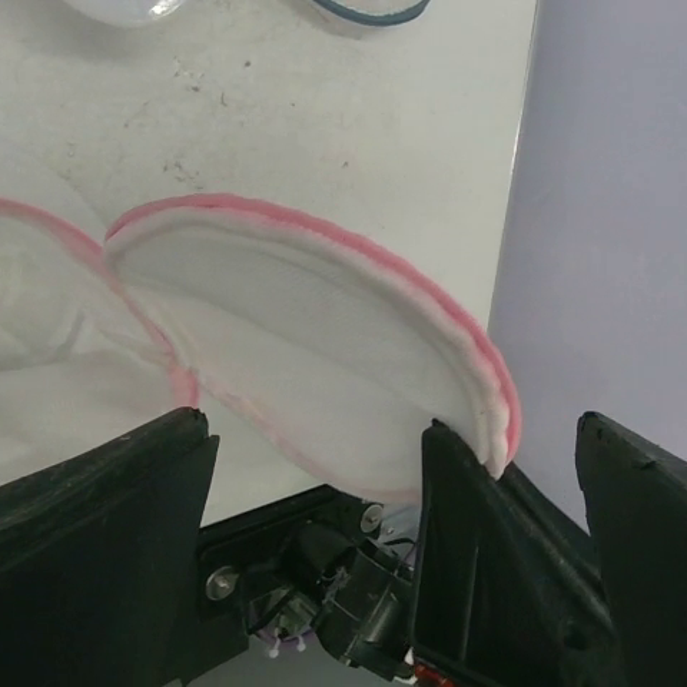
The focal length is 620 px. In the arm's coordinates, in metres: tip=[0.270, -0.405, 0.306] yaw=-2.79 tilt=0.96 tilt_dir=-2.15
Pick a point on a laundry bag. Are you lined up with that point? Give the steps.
Laundry bag: pixel (16, 332)
Where the gripper would land if lowered straight down: (168, 323)
Error right in the image ~ -0.003 m
Error up in the image ~ -0.047 m
Image right, in the arm's axes = (cos(yaw), sin(yaw)) = (cos(-2.79), sin(-2.79)) = (-0.939, -0.344)
Image up, in the arm's axes = (-sin(yaw), cos(yaw)) = (0.344, -0.939)
Move = error right * image right + error up * image up = -0.003 * (-0.939, -0.344) + (-0.047) * (0.344, -0.939) = (-0.013, 0.045) m
Goal = tip + move = (0.270, -0.405) + (-0.013, 0.045) = (0.257, -0.360) m
Length of the move = sqrt((-0.013)**2 + 0.045**2) = 0.047 m
Lined up (within 0.02 m)? 0.047 >= 0.02, so no
